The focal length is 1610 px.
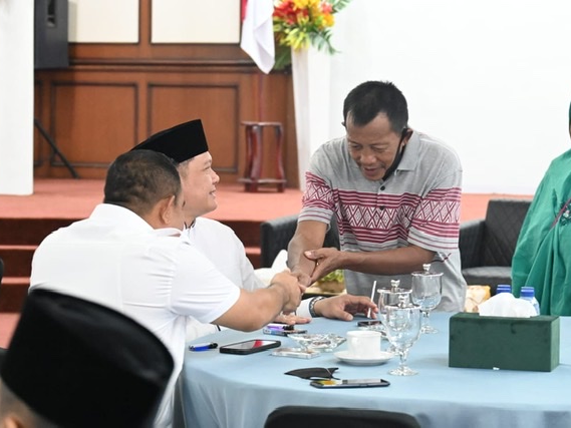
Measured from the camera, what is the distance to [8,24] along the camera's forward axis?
38.9 feet

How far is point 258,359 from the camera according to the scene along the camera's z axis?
4110 mm

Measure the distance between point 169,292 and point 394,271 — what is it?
4.73 ft

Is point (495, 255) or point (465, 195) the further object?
point (465, 195)

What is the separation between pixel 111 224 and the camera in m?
3.82

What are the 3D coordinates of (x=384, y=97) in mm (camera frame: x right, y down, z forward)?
(305, -357, 4935)

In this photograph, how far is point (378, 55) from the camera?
45.9 ft

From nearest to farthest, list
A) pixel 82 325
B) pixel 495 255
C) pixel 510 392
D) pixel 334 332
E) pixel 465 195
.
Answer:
pixel 82 325 < pixel 510 392 < pixel 334 332 < pixel 495 255 < pixel 465 195

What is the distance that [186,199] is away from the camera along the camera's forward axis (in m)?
4.68

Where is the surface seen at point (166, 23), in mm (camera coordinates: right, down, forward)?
(-1065, -1700, 14356)

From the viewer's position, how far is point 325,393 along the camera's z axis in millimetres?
3561

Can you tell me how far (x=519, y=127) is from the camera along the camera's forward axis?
13.7 m

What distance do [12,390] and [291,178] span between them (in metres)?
13.1

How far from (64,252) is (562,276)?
7.51ft

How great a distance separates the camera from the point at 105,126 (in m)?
14.7

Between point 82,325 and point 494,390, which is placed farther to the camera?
point 494,390

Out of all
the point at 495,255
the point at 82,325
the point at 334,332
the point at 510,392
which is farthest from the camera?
the point at 495,255

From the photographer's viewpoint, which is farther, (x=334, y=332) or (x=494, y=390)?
(x=334, y=332)

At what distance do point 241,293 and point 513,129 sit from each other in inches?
392

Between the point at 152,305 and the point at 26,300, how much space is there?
2.41 m

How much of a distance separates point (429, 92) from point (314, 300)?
911cm

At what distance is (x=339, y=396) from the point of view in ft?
11.6

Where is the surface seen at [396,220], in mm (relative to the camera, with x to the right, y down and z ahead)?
(363, 20, 5245)
